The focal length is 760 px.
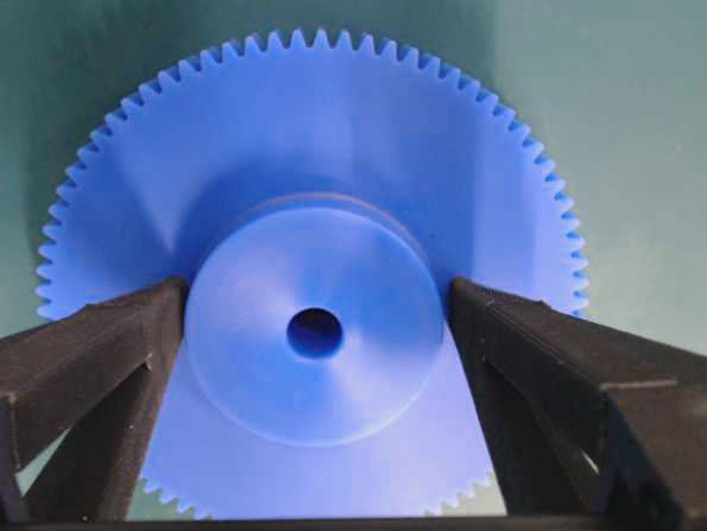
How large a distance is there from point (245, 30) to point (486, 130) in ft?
0.197

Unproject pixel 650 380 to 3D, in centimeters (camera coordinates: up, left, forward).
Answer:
(-1.5, -3.9, 9.9)

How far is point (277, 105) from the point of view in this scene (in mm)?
153

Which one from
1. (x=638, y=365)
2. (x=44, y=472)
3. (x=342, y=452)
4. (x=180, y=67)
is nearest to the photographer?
(x=638, y=365)

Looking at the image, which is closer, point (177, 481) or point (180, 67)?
point (180, 67)

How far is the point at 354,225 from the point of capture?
0.495 feet

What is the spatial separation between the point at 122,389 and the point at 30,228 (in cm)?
6.4

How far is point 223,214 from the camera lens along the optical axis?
15.9 centimetres

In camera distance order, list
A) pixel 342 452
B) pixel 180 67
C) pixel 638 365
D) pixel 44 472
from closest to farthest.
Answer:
pixel 638 365
pixel 44 472
pixel 180 67
pixel 342 452

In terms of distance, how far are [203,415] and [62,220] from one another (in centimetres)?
5.3

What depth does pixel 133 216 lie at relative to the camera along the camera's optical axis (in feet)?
0.520

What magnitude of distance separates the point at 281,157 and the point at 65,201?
0.046 metres

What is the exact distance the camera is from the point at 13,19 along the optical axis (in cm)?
17.0

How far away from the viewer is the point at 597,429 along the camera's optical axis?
95mm

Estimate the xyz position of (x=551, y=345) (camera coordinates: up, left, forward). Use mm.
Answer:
(-12, -30, 114)

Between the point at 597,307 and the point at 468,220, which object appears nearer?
the point at 468,220

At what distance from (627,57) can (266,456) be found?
0.127 m

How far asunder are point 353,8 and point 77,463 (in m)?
0.112

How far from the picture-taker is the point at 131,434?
135mm

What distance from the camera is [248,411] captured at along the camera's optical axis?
0.160 metres

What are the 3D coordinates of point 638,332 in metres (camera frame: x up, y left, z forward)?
(-0.018, -0.076, 0.202)

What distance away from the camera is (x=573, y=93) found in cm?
18.3

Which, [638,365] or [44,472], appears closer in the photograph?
[638,365]
